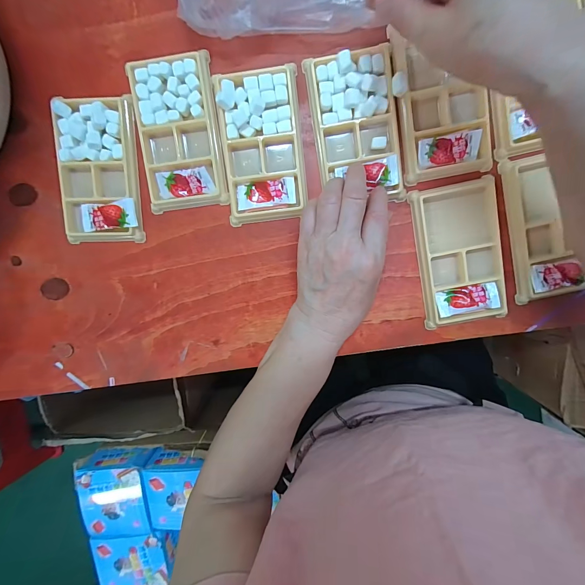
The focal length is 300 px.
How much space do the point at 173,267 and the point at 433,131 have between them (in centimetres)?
28.4

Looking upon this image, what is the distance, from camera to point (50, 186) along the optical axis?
0.303 meters

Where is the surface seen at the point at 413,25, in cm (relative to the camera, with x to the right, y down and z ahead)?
(8.1, -17.9, 20.2)

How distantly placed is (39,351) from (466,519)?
1.391ft

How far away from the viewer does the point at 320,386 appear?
0.305m

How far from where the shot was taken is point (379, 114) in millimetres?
278

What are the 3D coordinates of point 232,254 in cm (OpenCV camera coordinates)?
(-6.2, -3.9, 31.2)

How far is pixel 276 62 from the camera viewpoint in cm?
28.2

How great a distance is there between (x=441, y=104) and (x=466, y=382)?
34.0 centimetres

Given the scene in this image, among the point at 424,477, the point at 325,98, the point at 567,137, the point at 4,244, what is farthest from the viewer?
the point at 4,244

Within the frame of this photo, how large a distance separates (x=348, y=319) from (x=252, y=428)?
0.143 m

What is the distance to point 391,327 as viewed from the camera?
318mm

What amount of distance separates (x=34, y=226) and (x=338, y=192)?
32.0 centimetres

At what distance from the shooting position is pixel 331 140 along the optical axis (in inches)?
11.34

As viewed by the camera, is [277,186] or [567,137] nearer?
[567,137]

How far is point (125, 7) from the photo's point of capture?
283mm

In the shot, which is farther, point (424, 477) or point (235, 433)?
point (235, 433)

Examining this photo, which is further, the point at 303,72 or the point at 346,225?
the point at 303,72

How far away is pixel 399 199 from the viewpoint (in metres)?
0.295

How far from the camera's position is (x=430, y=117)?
0.284 metres

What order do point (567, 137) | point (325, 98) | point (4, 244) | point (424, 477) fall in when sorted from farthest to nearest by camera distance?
1. point (4, 244)
2. point (325, 98)
3. point (424, 477)
4. point (567, 137)

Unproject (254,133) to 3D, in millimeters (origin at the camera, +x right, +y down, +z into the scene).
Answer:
(-36, -150, 285)

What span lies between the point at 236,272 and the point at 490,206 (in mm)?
256
